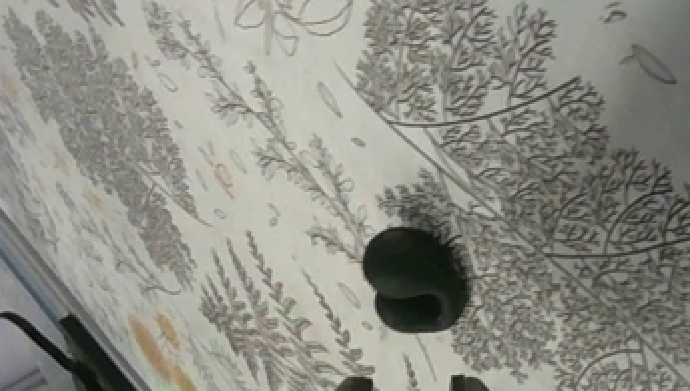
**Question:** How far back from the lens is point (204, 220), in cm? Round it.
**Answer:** I'd estimate 30cm.

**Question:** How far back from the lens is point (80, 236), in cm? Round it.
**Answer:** I'd estimate 46cm.

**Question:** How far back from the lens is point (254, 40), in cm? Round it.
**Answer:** I'd estimate 21cm.

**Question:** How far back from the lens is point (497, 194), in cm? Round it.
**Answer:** I'd estimate 16cm.

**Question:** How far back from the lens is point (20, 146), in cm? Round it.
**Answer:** I'd estimate 47cm.

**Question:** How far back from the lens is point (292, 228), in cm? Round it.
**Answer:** I'd estimate 24cm.

